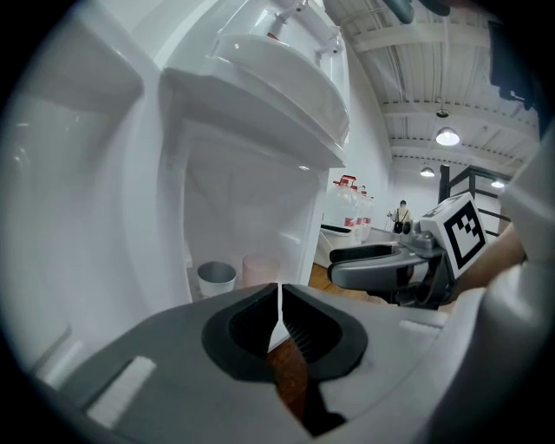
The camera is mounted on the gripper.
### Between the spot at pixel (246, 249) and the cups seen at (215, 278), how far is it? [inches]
5.4 inches

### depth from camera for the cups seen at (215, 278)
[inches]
9.3 inches

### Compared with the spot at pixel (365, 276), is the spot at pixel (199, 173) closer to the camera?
no

